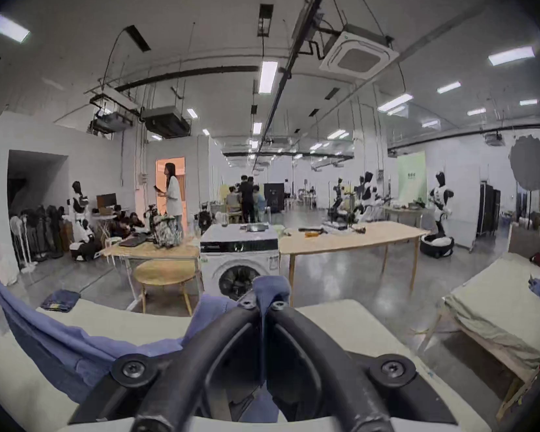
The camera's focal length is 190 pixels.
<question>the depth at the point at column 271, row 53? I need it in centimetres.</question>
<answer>296.4</answer>
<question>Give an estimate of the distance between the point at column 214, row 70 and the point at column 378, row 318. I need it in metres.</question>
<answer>4.656</answer>
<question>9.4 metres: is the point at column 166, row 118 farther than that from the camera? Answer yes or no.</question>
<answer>no</answer>
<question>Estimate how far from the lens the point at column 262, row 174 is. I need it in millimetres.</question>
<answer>8410</answer>
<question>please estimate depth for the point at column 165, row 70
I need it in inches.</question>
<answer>144.5</answer>
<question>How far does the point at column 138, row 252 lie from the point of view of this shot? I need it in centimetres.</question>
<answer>127.2</answer>
